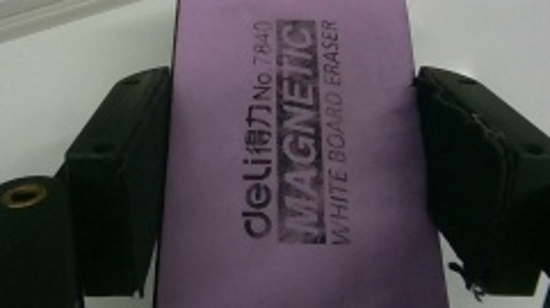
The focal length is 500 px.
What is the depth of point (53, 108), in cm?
16.6
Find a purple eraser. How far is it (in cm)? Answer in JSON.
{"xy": [302, 277], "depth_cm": 7.7}
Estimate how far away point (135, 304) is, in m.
0.13
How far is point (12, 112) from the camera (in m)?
0.17
